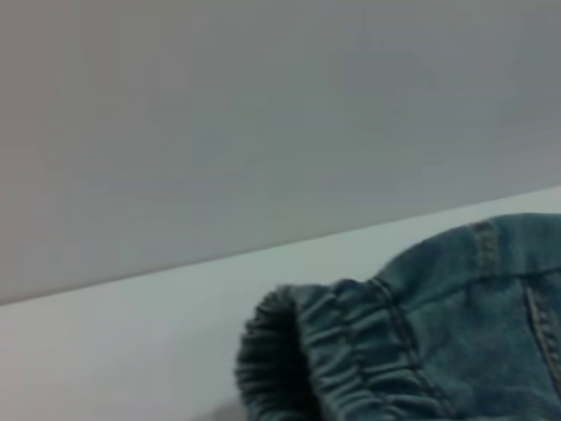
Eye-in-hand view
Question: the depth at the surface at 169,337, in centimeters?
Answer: 33.7 centimeters.

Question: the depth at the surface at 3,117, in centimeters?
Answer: 32.4 centimeters.

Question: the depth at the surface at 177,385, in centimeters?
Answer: 31.0 centimeters.

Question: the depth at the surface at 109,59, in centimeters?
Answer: 33.3 centimeters.

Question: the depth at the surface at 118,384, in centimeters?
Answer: 30.9 centimeters.

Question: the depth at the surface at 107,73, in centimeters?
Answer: 33.6 centimeters.

